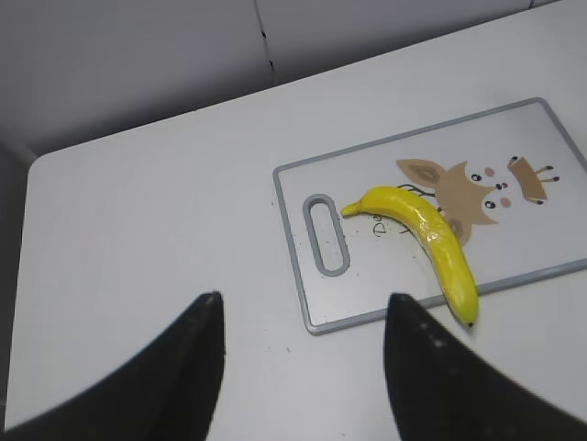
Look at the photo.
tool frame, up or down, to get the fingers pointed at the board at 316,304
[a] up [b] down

b

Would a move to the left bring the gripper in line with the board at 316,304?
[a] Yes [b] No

b

